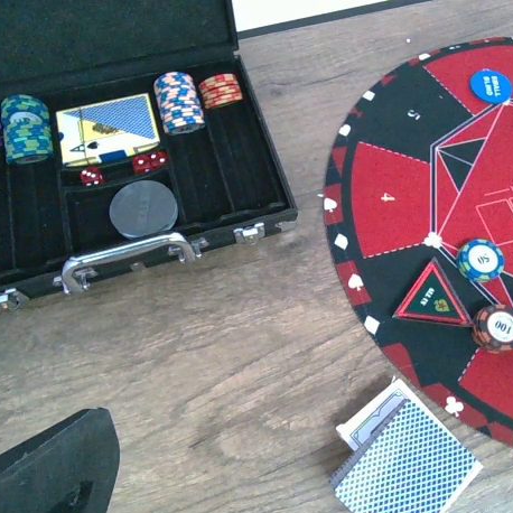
Input: Turning the photo 90 degrees so its right edge becomes the bottom, would the playing cards at [408, 469] be below or above the gripper?
Output: Below.
Input: If a hook dragged the open case at [21, 280] horizontally until it reached the nearer side edge of the picture, would it move right or left?
Output: Left.
